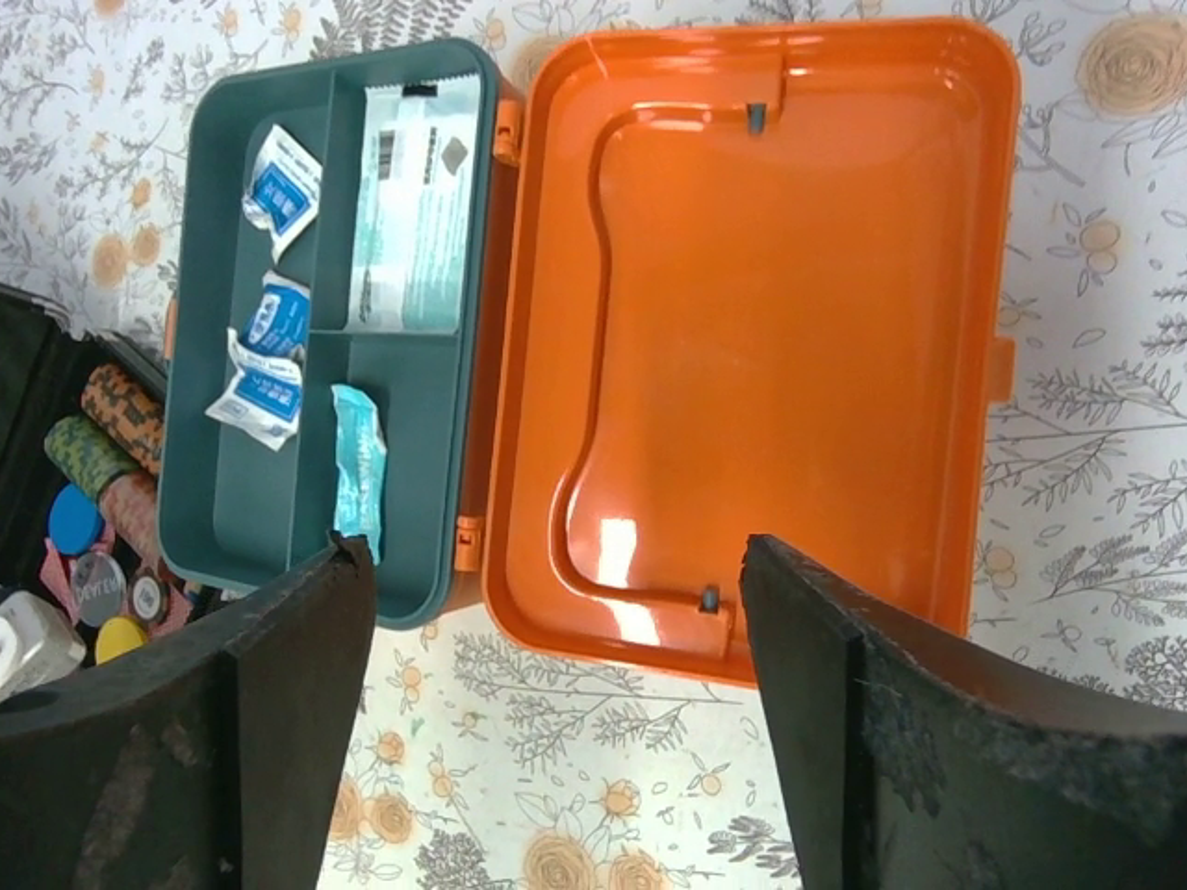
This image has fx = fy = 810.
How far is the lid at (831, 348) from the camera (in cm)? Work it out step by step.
Physical size ~ 16.2 cm
Opposite edges: (507, 319), (1009, 365)
Size in pixels = sqrt((1009 - 507)**2 + (365 - 319)**2) = 504 px
Distance = focal length * physical size / size in pixels = 810 * 16.2 / 504 = 26.0 cm
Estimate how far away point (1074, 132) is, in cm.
31.0
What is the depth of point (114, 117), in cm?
58.0
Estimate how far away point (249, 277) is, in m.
0.364
